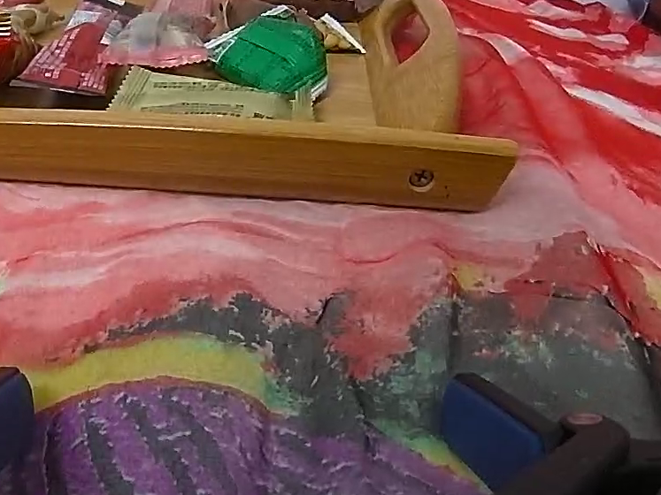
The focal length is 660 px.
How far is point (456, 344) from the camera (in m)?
0.17
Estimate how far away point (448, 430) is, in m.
0.14
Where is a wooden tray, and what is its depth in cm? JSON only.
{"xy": [381, 141], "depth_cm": 20.2}
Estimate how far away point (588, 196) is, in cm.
22.2
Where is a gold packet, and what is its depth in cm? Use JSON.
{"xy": [146, 89], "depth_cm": 24.9}
